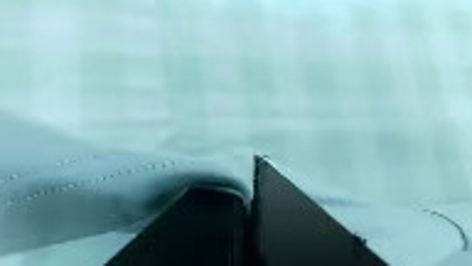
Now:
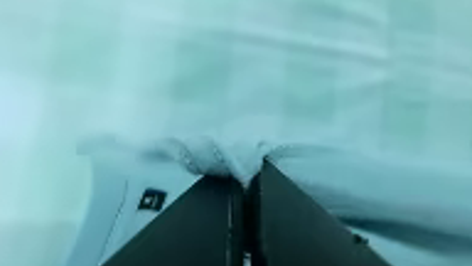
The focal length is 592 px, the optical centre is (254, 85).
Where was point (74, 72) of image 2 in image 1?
out of view
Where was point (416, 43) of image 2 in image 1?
[187, 103]
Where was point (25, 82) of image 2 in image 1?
out of view
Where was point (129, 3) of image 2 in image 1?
out of view
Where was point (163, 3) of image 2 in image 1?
out of view
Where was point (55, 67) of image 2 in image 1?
out of view
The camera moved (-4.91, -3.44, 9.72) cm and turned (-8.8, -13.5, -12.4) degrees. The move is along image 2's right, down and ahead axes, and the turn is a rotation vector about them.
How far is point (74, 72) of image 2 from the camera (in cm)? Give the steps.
In image 1: out of view, so can't triangulate
Depth by eye: about 37.3 cm
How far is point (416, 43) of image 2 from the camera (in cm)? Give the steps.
In image 1: (187, 103)
Lens distortion: small
With the camera's turn undone = (187, 103) rotated by (8.8, 13.5, 12.4) degrees = (334, 12)
Disparity in x = 334 - 416 = -82 px
Pixels from centre = 334 - 254 = 80 px
Depth = (focal length * move right - pixels from centre * move ahead) / disparity = (592 * (-4.91) - 80 * 9.72) / (-82) = (-2906.72 - 777.6) / (-82) = -3684.32 / (-82) = 44.9 cm
